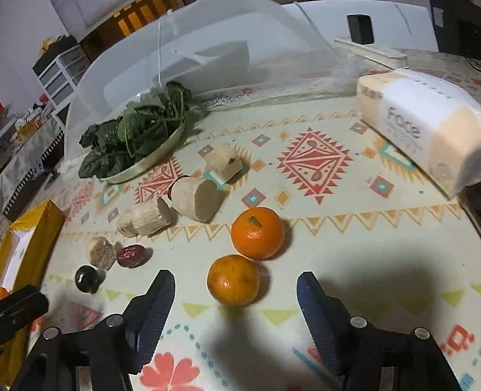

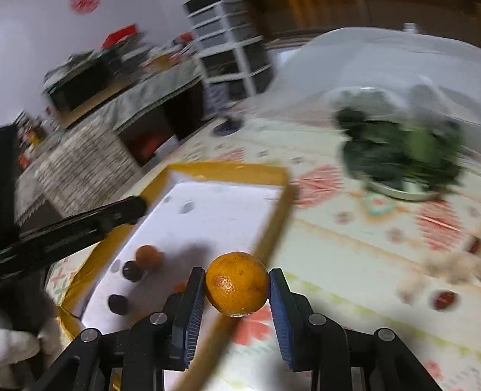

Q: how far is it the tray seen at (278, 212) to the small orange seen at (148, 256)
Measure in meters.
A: 0.167
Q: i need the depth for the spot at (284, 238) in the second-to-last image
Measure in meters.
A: 0.167
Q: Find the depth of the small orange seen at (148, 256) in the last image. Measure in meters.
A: 0.268
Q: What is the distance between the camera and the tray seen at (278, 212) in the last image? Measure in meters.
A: 0.259
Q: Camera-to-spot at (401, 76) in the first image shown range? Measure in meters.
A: 0.165
